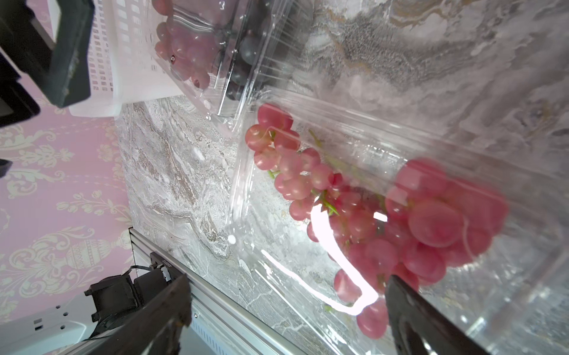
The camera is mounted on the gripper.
Q1. how far ahead along the gripper direction is the container at pixel [489, 258]
(in mm) Number only.
A1. 31

Q2. With respect to the gripper, is the container at pixel [489, 258] located on the left or on the right?
A2. right

